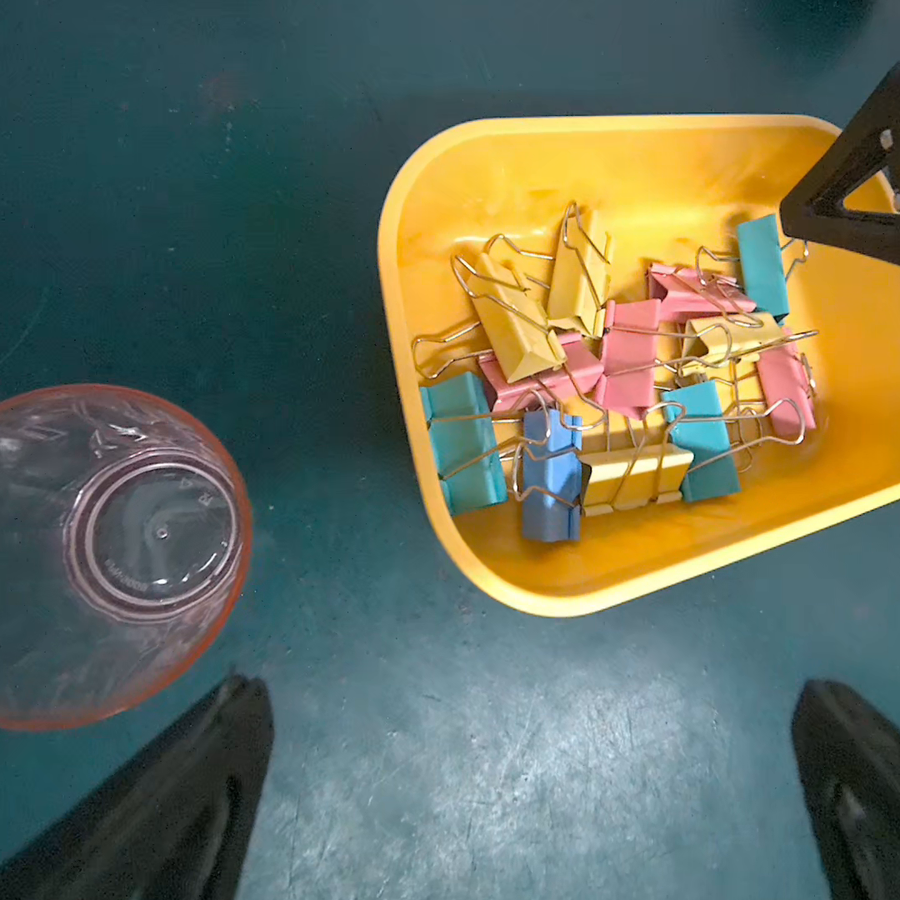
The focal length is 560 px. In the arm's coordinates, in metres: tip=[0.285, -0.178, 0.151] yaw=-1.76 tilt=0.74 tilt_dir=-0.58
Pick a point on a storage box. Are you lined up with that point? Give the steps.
Storage box: pixel (869, 396)
Spot straight below the gripper: (415, 602)
Offset right in the image ≈ 0.216 m
Offset up in the image ≈ 0.088 m
Image right, in the arm's axes = (cos(yaw), sin(yaw)) = (cos(-1.76), sin(-1.76)) = (-0.188, -0.982)
Image up, in the arm's axes = (-sin(yaw), cos(yaw)) = (0.982, -0.188)
Move = offset right × image right + offset up × image up = 0.216 × (-0.188, -0.982) + 0.088 × (0.982, -0.188) = (0.046, -0.229) m
Goal = tip + move = (0.285, -0.178) + (0.046, -0.229) = (0.331, -0.407) m
Distance to move = √(0.046² + (-0.229)²) = 0.234 m
Lined up (within 0.02 m)? 0.234 ≥ 0.02, so no
